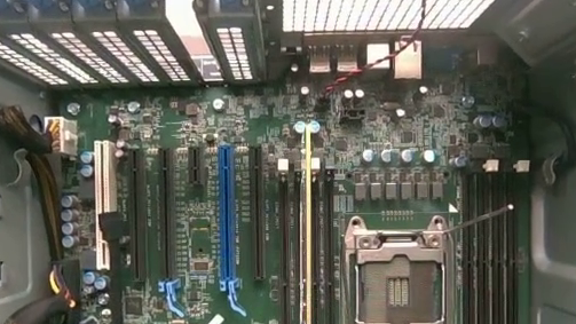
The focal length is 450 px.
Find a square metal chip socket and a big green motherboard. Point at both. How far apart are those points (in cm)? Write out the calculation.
Square metal chip socket: at (396, 290), depth ~ 30.6 cm
Big green motherboard: at (196, 244), depth ~ 31.0 cm
Difference across the image ~ 14.0 cm
Depth difference = 31.0 - 30.6 = 0.4 cm
Straight-line distance = sqrt(difference across the image**2 + depth difference**2) = sqrt(14.0**2 + 0.4**2) = 14.0 cm
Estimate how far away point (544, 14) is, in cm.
21.8
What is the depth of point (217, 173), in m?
0.31
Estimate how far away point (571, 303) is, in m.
0.27
